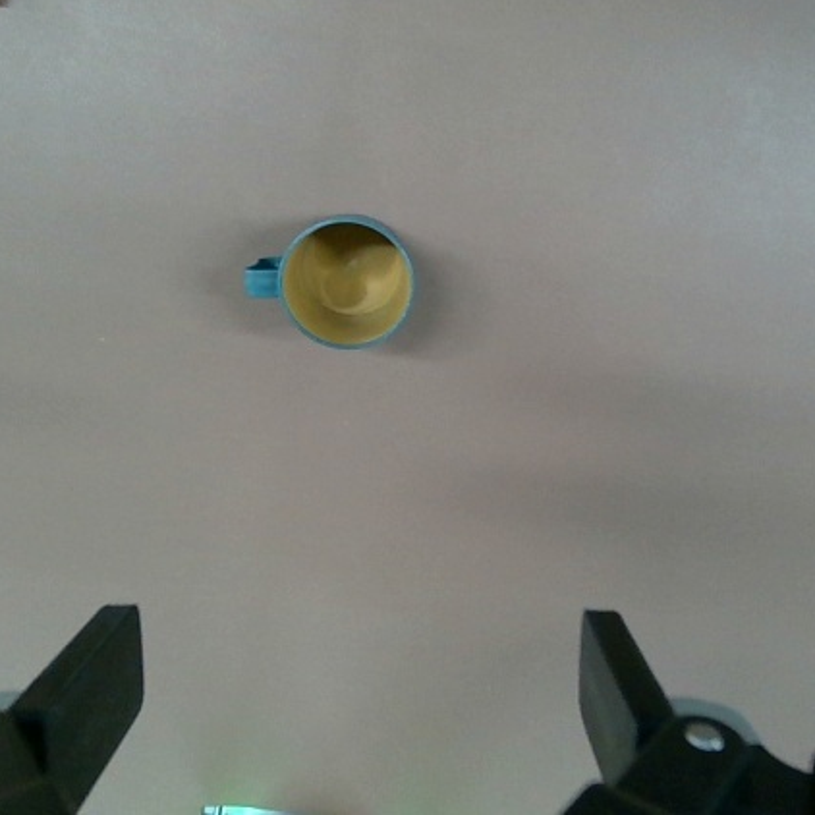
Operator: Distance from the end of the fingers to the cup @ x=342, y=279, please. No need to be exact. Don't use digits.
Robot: Forty centimetres.
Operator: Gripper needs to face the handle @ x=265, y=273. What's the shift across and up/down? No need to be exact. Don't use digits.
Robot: Eight centimetres left, seven centimetres up.
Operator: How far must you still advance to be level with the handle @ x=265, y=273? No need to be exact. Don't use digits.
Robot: Thirty-two centimetres.
